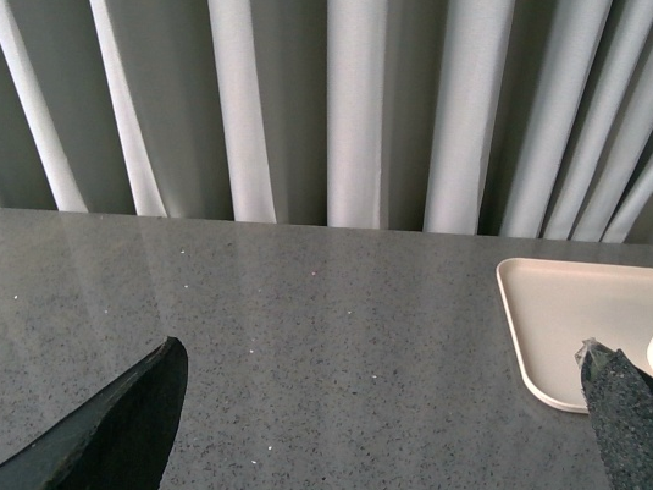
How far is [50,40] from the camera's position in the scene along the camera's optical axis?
1.886ft

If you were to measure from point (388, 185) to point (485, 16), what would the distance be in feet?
0.726

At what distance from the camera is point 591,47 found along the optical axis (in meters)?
0.485

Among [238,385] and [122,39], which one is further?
[122,39]

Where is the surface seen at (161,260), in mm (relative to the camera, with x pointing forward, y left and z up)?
(588, 198, -19)

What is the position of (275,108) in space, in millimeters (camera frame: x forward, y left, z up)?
(580, 60, 162)

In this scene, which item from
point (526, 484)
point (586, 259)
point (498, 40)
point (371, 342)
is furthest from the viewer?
point (586, 259)

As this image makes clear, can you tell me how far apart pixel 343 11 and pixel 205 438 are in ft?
1.406

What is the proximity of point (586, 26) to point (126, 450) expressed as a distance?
552 millimetres

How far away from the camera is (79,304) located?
1.685 ft

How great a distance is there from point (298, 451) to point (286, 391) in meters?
0.060

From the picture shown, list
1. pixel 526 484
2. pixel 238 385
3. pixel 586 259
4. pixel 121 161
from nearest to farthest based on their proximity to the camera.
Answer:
pixel 526 484 → pixel 238 385 → pixel 586 259 → pixel 121 161

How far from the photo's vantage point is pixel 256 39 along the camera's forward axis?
0.525 m

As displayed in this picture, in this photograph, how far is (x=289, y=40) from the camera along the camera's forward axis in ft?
1.826

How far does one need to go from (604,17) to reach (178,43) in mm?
458

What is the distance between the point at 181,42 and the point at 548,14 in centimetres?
41.0

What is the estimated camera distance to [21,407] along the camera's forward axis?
1.301 ft

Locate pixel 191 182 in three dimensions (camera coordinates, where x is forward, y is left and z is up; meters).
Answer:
(0.672, 0.185, 0.085)

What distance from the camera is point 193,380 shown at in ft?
1.375

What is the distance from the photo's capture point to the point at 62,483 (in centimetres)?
6.2

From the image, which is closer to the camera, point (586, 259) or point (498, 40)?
point (498, 40)

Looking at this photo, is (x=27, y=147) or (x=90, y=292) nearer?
(x=90, y=292)

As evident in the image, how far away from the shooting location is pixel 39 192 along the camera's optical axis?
73.5 cm
